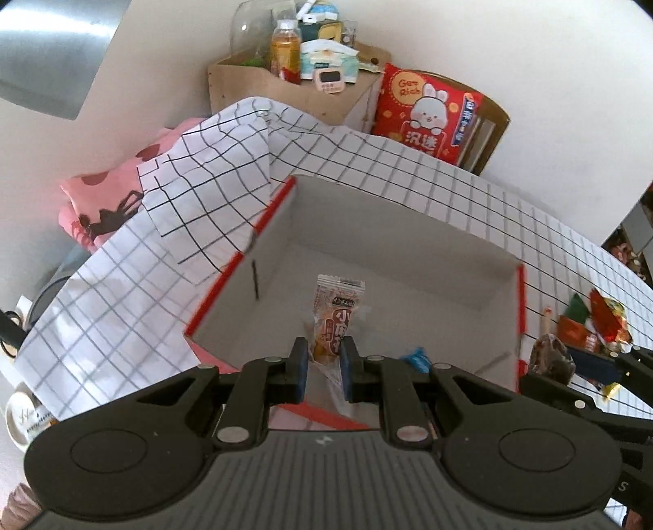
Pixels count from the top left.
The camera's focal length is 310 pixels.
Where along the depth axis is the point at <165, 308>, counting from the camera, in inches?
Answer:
12.6 inches
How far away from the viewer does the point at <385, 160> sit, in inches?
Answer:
20.8 inches
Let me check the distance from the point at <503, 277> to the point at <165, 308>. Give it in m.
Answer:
0.391 metres
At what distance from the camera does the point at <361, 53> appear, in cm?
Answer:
85.5 centimetres
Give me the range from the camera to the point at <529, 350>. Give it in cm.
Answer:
33.8 centimetres
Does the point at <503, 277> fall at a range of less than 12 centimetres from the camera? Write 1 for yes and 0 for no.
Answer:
0
